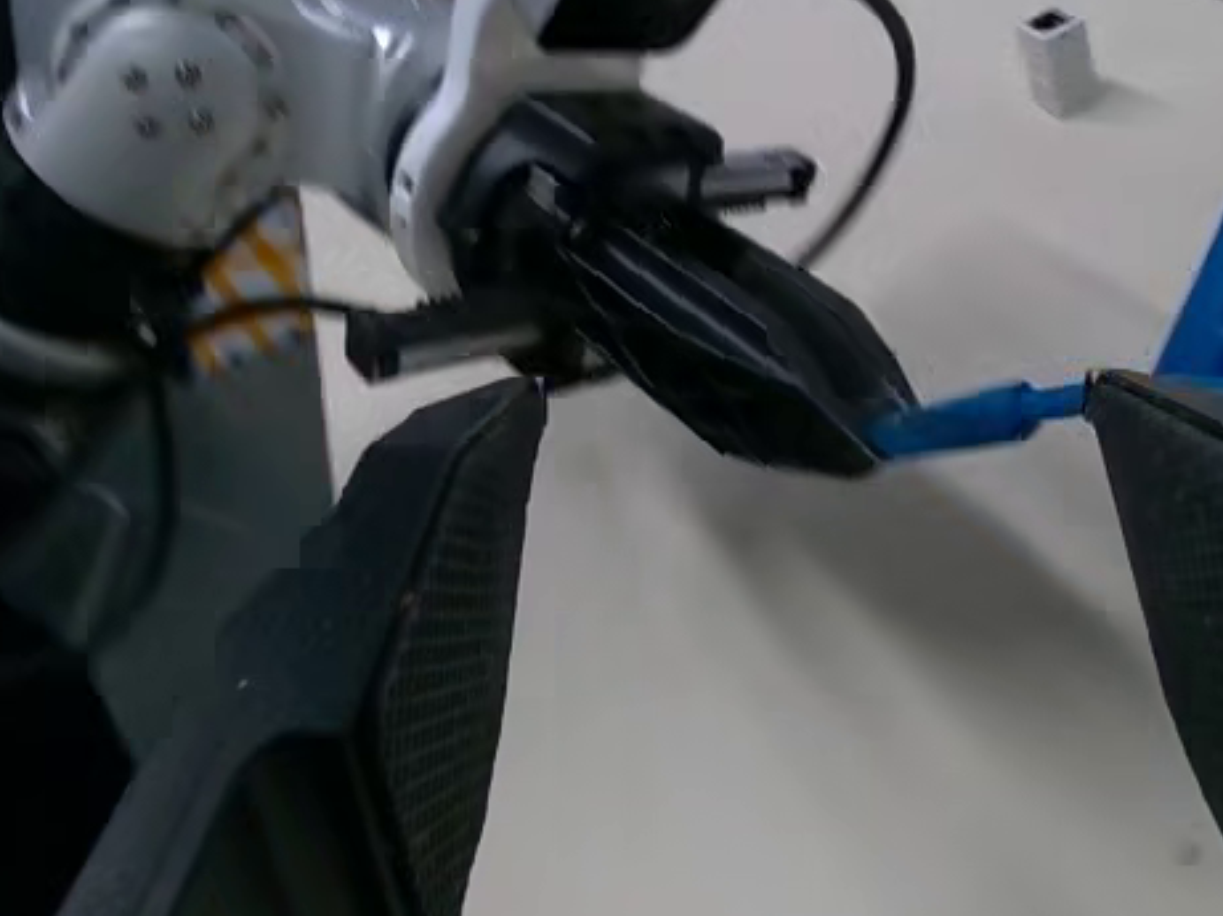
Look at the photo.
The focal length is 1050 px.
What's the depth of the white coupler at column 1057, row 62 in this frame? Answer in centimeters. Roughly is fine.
It's 37 centimeters away.
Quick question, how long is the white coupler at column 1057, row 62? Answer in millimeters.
41 millimeters or so.
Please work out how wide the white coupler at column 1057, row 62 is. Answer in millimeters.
That'd be about 24 millimeters.
